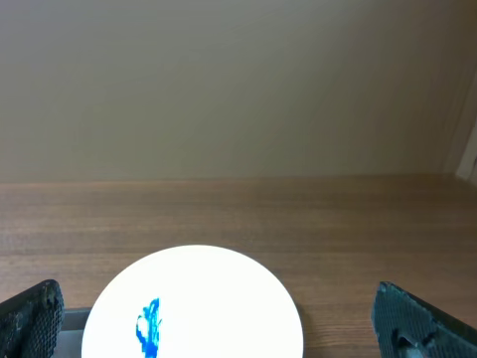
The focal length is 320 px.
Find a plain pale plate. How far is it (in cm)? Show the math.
Pixel: (228, 312)
Edges: (96, 301), (292, 301)
Span in pixels = 292 - 96 = 196 px
Physical span ≈ 17.6 cm
Distance from the camera = focal length * physical span / span in pixels = 320 * 17.6 / 196 = 28.7 cm
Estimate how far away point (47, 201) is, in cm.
54.4
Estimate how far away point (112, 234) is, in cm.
45.9
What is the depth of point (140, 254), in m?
0.42
